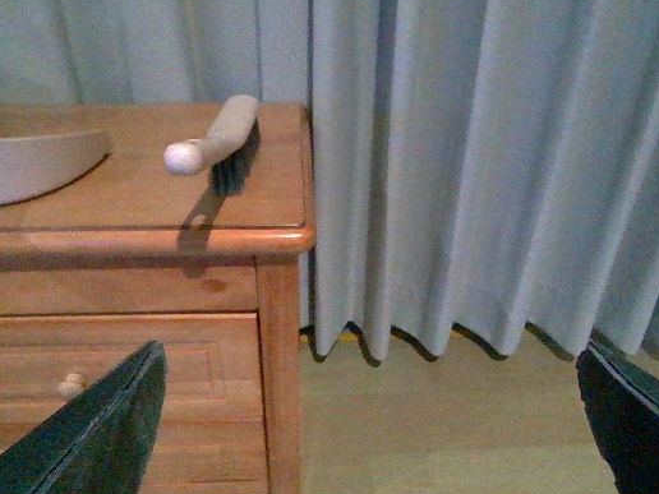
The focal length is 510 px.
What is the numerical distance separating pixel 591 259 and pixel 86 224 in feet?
2.812

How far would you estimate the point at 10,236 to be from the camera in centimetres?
42.3

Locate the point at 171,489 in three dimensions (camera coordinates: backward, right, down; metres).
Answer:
(-0.638, -0.200, 0.307)

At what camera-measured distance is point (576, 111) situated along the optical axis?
0.766 metres

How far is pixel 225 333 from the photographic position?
508mm

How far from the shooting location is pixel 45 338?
19.43 inches

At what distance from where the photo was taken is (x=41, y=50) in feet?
2.378

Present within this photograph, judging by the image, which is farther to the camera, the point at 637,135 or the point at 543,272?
the point at 543,272

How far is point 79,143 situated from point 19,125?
0.245 m

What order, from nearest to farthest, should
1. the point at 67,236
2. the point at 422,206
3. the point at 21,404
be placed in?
the point at 67,236
the point at 21,404
the point at 422,206

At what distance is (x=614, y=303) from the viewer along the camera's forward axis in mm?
1039

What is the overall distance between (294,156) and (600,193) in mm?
594

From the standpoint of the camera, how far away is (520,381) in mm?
1007

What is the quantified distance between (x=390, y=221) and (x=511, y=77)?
0.940ft

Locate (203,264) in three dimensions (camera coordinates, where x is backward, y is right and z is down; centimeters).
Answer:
(-46.0, -11.4, 1.6)

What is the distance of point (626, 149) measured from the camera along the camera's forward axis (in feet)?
2.707

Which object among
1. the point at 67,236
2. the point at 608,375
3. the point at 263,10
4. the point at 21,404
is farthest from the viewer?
the point at 263,10

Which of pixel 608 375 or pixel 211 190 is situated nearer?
pixel 608 375

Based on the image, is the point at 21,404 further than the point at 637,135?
No

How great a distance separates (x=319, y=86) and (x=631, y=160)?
0.517m

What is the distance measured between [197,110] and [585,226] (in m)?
0.705

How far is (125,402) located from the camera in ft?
0.271

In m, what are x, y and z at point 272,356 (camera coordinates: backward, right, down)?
(-0.524, -0.059, 0.113)
